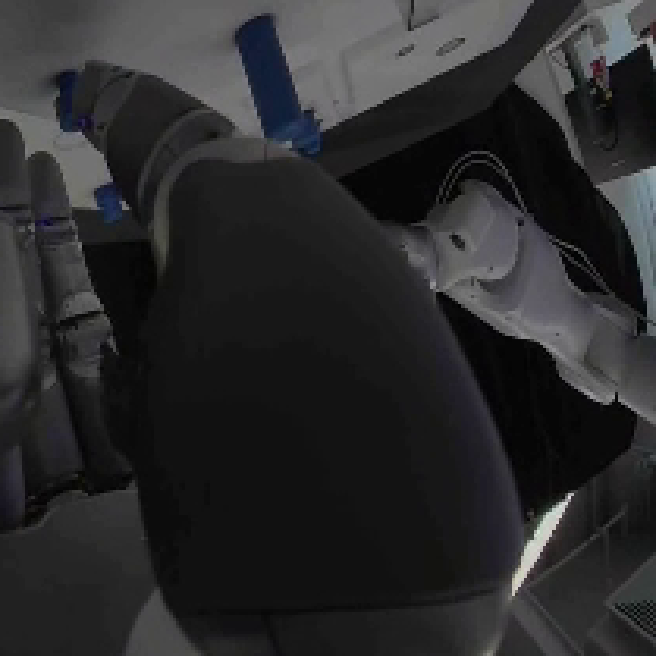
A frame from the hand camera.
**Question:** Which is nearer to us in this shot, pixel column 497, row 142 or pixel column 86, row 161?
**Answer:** pixel column 86, row 161

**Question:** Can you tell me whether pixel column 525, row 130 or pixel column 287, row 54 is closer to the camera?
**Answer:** pixel column 287, row 54

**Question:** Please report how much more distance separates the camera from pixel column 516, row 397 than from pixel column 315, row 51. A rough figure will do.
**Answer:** approximately 125cm

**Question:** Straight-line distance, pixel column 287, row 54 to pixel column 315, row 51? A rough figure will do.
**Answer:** approximately 2cm

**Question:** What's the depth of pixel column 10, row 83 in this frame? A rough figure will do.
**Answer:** approximately 9cm

